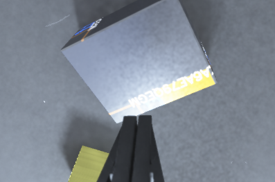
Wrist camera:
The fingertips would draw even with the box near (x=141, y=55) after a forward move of 0.037 m.
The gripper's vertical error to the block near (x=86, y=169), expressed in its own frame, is 0.088 m down.
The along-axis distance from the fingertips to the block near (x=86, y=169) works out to 0.047 m.
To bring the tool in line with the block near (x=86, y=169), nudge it left.
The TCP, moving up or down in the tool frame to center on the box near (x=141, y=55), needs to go 0.011 m up.
